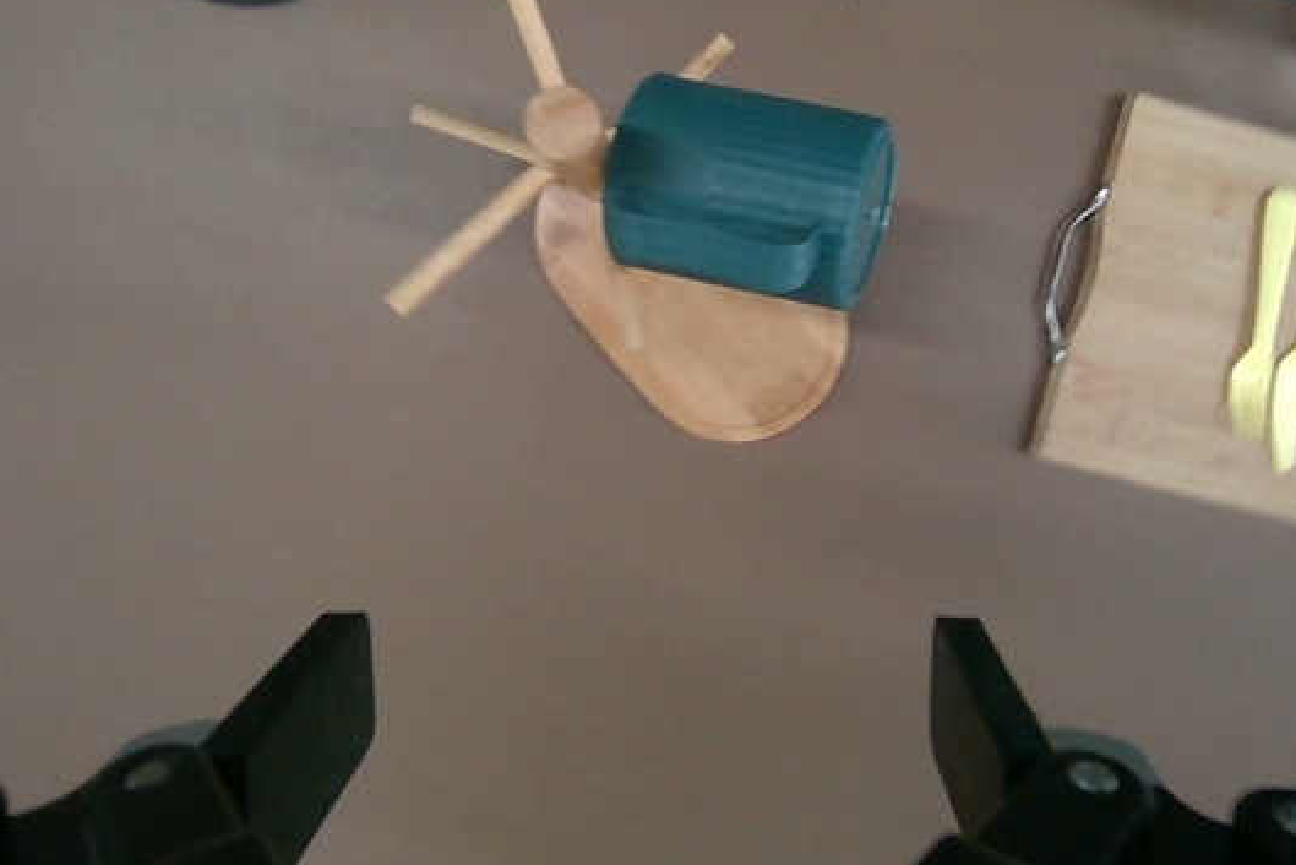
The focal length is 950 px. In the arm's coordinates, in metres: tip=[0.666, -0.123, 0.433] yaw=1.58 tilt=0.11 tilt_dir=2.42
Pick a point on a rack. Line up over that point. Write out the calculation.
Rack: pixel (716, 363)
Where the gripper would land: (647, 407)
Offset right in the picture ≈ 0.043 m
Offset up in the picture ≈ 0.028 m
Picture right, in the arm's axes = (cos(yaw), sin(yaw)) = (cos(1.58), sin(1.58)) = (-0.009, 1.000)
Picture up, in the arm's axes = (-sin(yaw), cos(yaw)) = (-1.000, -0.009)
Move = offset right · picture right + offset up · picture up = 0.043 · (-0.009, 1.000) + 0.028 · (-1.000, -0.009) = (-0.028, 0.043) m
Target = tip + move = (0.666, -0.123) + (-0.028, 0.043) = (0.638, -0.080) m
Distance to move = √((-0.028)² + 0.043²) = 0.051 m
Lined up to begin with (within 0.02 m)? 0.051 ≥ 0.02, so no
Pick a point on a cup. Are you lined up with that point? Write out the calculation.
Cup: pixel (741, 194)
Where the gripper would land: (647, 407)
Offset right in the picture ≈ 0.034 m
Offset up in the picture ≈ 0.102 m
Picture right, in the arm's axes = (cos(yaw), sin(yaw)) = (cos(1.58), sin(1.58)) = (-0.009, 1.000)
Picture up, in the arm's axes = (-sin(yaw), cos(yaw)) = (-1.000, -0.009)
Move = offset right · picture right + offset up · picture up = 0.034 · (-0.009, 1.000) + 0.102 · (-1.000, -0.009) = (-0.102, 0.033) m
Target = tip + move = (0.666, -0.123) + (-0.102, 0.033) = (0.564, -0.090) m
Distance to move = √((-0.102)² + 0.033²) = 0.107 m
Lined up (within 0.02 m)? 0.107 ≥ 0.02, so no
